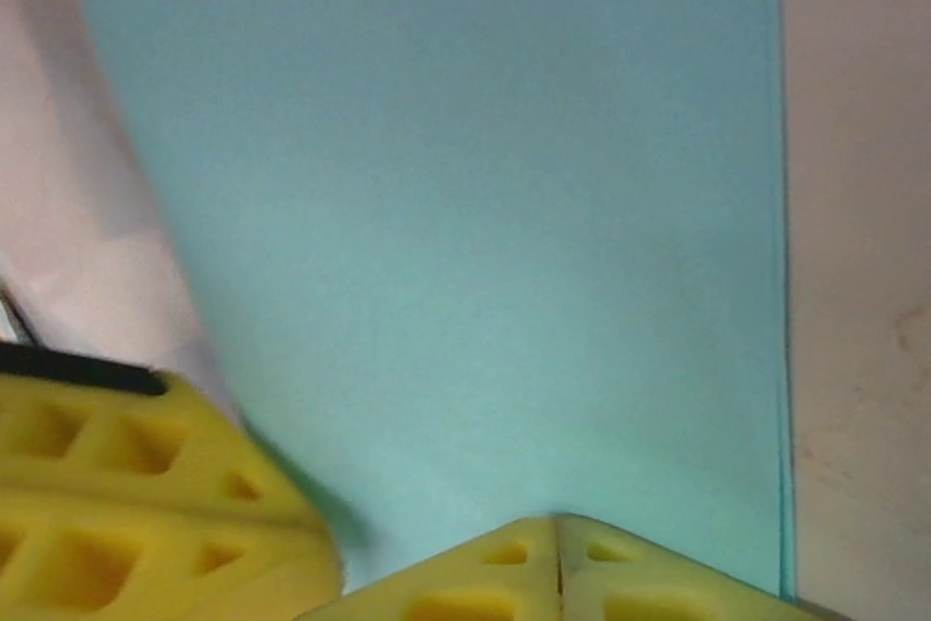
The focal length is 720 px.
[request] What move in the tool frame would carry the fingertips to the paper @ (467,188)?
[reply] Left by 1.1 cm, up by 4.8 cm, forward by 0.6 cm
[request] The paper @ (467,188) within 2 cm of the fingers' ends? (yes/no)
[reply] No
